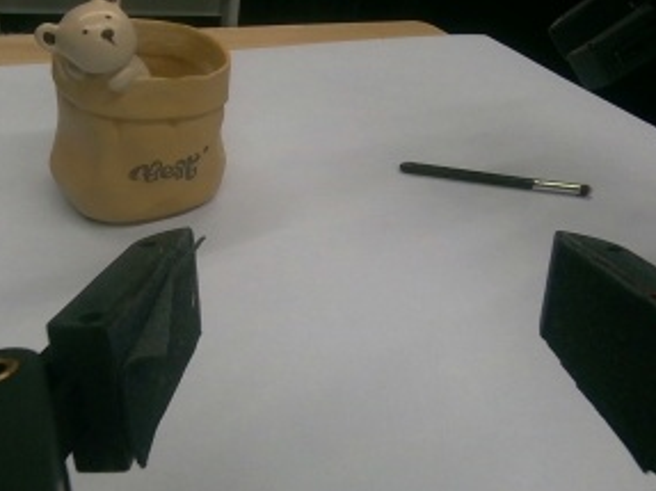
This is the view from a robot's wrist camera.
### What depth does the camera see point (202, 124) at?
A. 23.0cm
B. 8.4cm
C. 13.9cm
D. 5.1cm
A. 23.0cm

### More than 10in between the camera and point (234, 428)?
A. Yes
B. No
B. No

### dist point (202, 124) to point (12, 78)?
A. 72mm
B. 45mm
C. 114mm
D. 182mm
D. 182mm

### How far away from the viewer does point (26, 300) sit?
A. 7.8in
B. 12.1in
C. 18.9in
A. 7.8in

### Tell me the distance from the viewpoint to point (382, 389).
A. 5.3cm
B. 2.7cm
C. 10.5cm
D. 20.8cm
D. 20.8cm

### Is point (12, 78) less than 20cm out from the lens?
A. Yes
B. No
B. No

